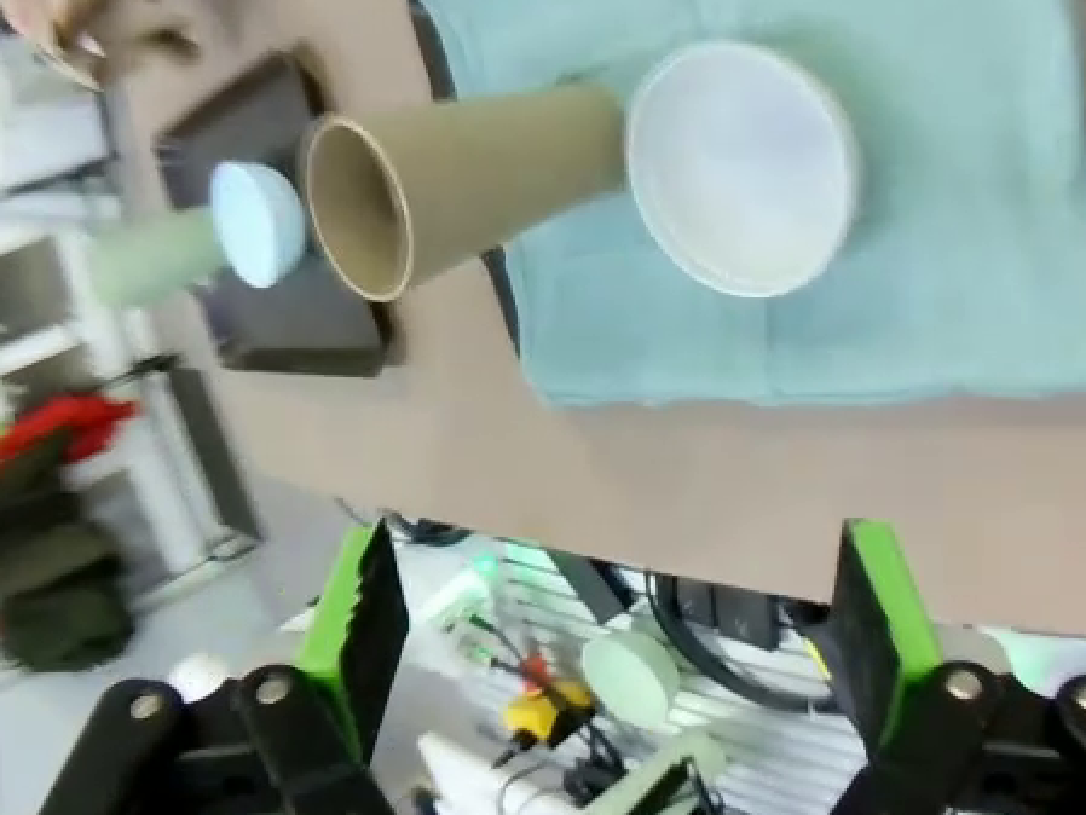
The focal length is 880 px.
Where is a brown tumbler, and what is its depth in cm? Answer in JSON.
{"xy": [414, 189], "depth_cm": 36.9}
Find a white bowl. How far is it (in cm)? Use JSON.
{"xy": [743, 151], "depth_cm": 42.6}
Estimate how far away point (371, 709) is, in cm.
11.6
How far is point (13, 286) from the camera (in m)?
3.464
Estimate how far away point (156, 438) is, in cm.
393.8
